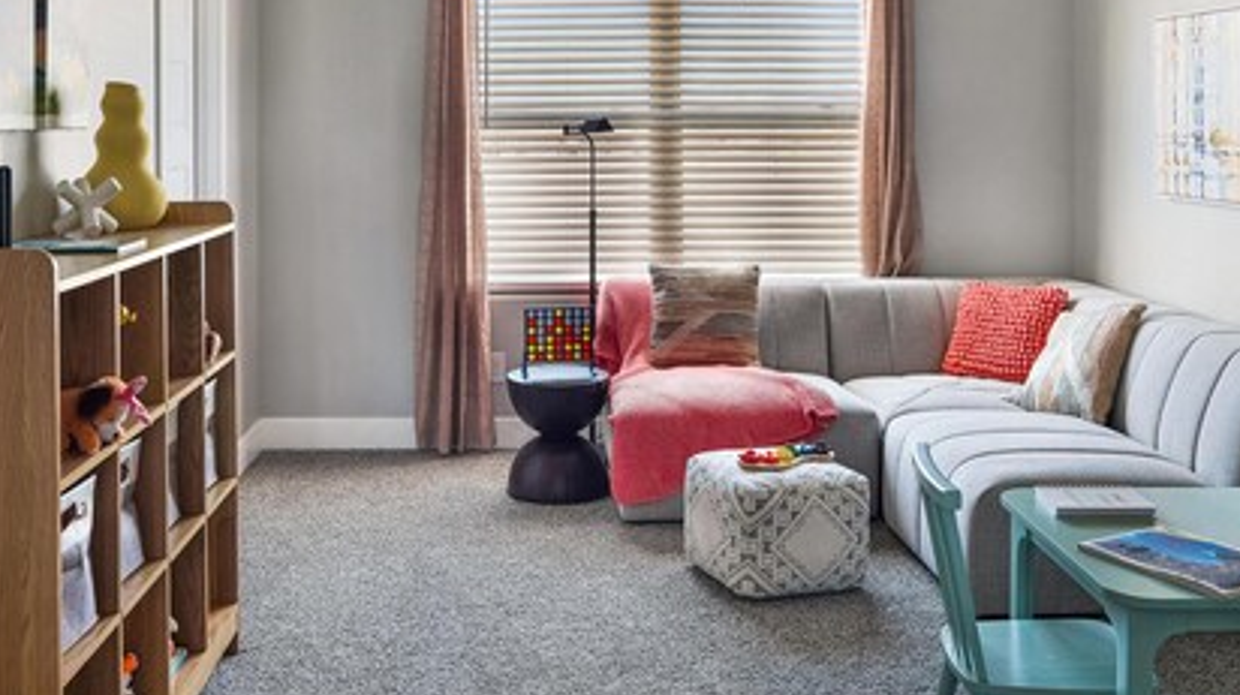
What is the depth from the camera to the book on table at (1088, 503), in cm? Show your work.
Edge pixels: (1038, 505), (1155, 506)
True span across the line of sight ≈ 24.5 cm
Span in the image = √((1155 - 1038)² + (506 - 505)²) = 117 px
Focal length ≈ 1370 px
Depth = focal length × true span / span in the image = 1370 × 24.5 / 117 = 286.9 cm
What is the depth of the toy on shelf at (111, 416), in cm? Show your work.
Edge pixels: (60, 417), (151, 418)
True span across the line of sight ≈ 18.2 cm
Span in the image = √((151 - 60)² + (418 - 417)²) = 91 px
Depth = focal length × true span / span in the image = 1370 × 18.2 / 91 = 274.0 cm
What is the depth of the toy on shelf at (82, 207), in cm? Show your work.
Edge pixels: (54, 191), (121, 191)
True span across the line of sight ≈ 16.1 cm
Span in the image = 121 - 54 = 67 px
Depth = focal length × true span / span in the image = 1370 × 16.1 / 67 = 329.2 cm
